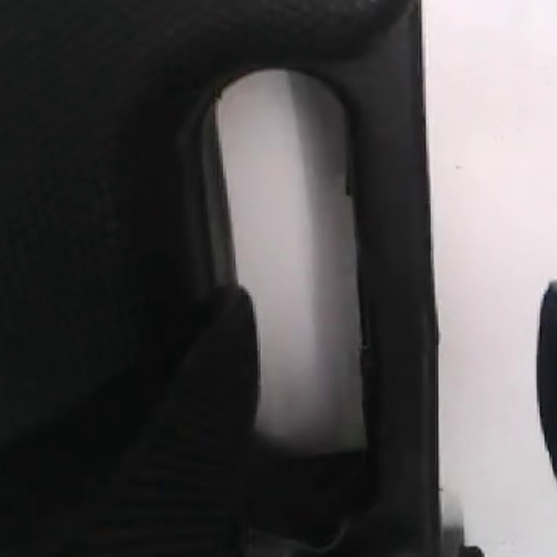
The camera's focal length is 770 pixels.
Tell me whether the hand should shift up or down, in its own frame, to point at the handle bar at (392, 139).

up

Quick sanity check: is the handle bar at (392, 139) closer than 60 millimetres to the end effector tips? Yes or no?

yes

